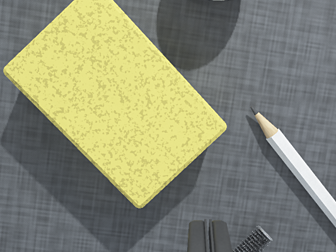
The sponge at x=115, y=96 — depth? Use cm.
Maybe 17.9cm.

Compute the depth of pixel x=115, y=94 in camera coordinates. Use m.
0.179m.

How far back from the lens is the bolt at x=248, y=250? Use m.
Its depth is about 0.209m.

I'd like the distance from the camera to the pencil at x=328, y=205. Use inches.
The pencil at x=328, y=205 sits about 8.4in away.

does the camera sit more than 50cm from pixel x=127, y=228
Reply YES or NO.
NO

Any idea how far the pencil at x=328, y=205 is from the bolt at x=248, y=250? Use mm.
Estimated: 52mm.

